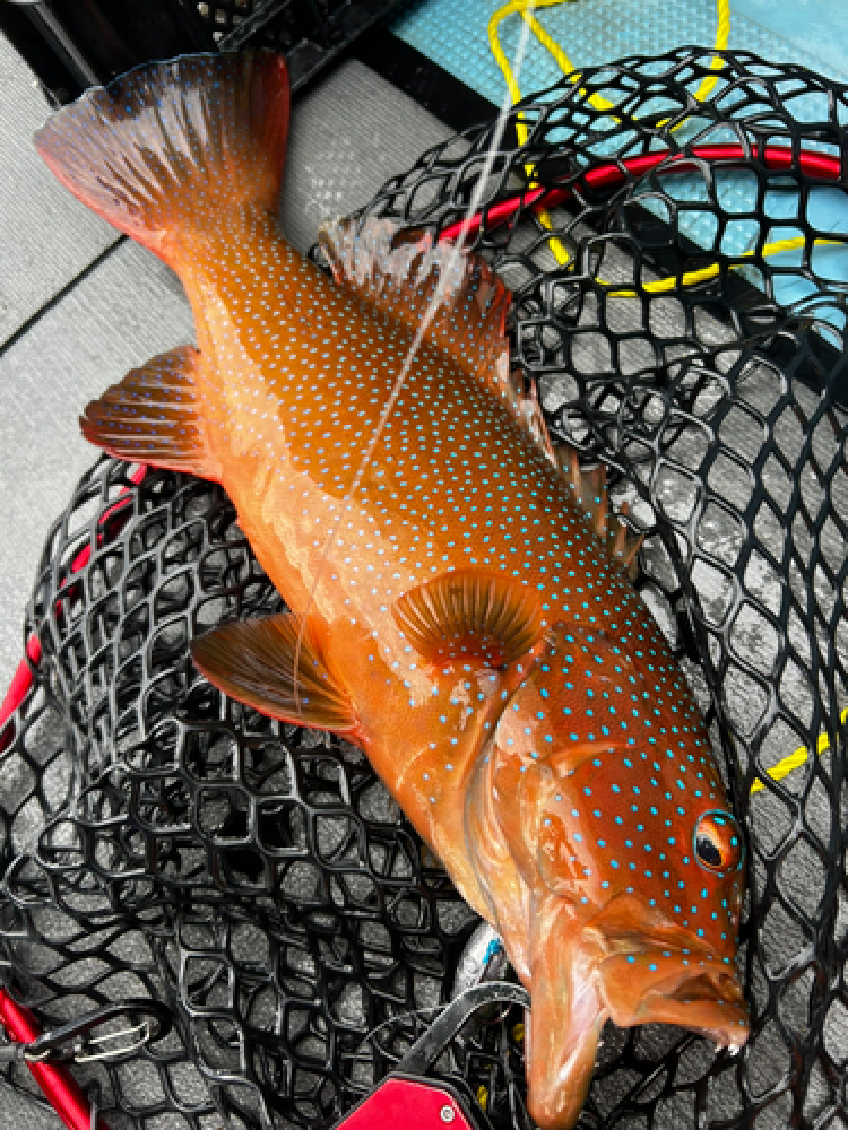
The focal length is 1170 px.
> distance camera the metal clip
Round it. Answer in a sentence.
That's 23 inches.
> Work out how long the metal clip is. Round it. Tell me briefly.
Roughly 3 inches at its longest.
